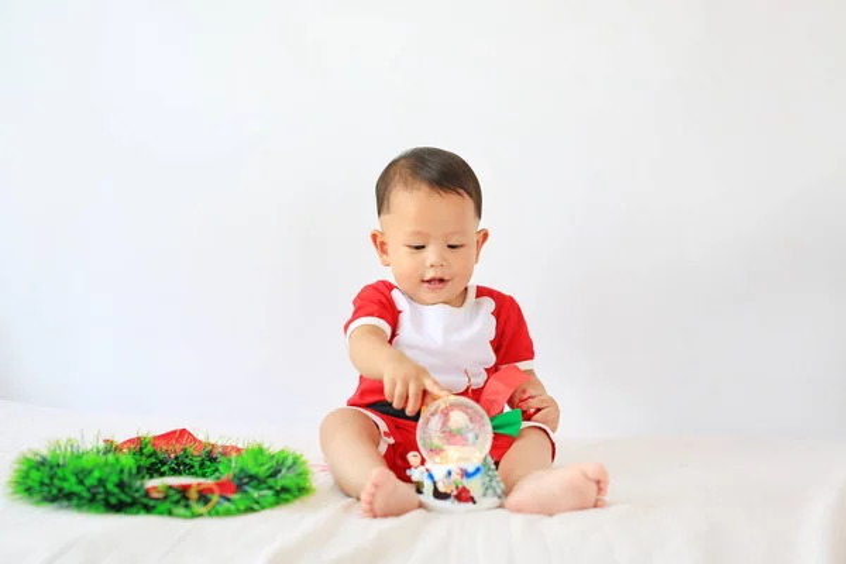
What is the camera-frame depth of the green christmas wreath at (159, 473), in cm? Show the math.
Edge pixels: (9, 475), (311, 475)
Physical span across the view ≈ 32.8 cm
Span in pixels = 311 - 9 = 302 px
Focal length ≈ 920 px
Distance from the camera = focal length · physical span / span in pixels = 920 · 32.8 / 302 = 99.9 cm
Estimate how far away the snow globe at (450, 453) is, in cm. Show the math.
Edge pixels: (455, 396), (455, 511)
Physical span across the view ≈ 13.6 cm
Span in pixels = 511 - 396 = 115 px
Distance from the camera = focal length · physical span / span in pixels = 920 · 13.6 / 115 = 108.8 cm
